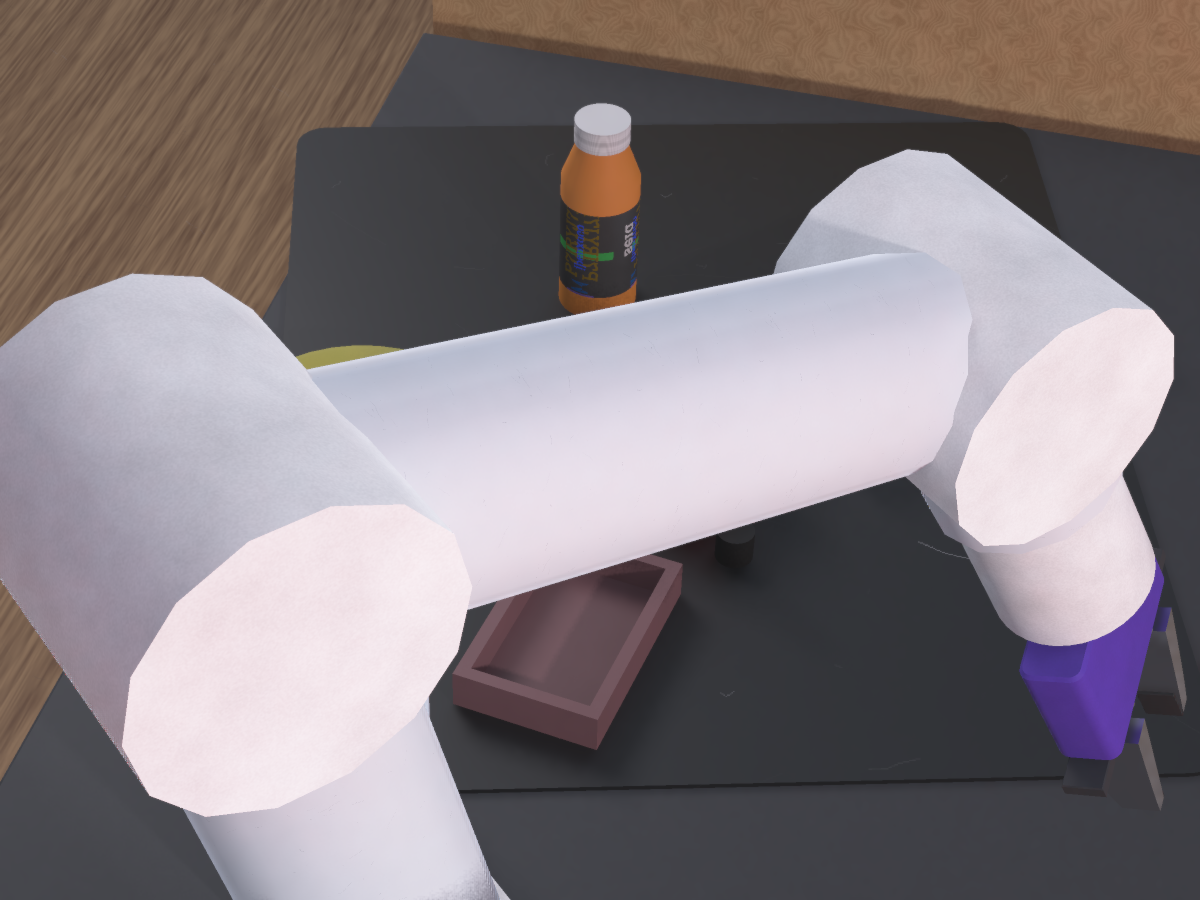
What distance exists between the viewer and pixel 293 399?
1.939 ft

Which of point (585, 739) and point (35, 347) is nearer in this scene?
point (35, 347)

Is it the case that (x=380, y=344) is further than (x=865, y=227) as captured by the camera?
Yes

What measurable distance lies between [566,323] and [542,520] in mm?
70

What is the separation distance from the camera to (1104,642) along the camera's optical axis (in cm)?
90.8

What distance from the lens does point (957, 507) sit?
78.0cm

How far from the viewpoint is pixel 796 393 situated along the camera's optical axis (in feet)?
2.333

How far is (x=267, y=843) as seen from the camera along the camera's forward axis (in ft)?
2.139

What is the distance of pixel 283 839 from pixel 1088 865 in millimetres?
538

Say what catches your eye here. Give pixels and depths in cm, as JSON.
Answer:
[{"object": "bottle", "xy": [599, 213], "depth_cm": 131.8}]

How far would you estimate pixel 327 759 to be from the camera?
60.6 centimetres

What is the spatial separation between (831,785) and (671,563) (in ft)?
0.461

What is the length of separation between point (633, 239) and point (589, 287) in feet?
0.119

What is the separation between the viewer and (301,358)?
1.307 m

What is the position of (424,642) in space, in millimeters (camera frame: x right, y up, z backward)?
(-43, -47, -602)

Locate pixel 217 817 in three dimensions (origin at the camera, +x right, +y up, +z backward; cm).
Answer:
(-10.1, -9.7, -64.9)

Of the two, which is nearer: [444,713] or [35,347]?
[35,347]

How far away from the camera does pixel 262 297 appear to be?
275.9 centimetres
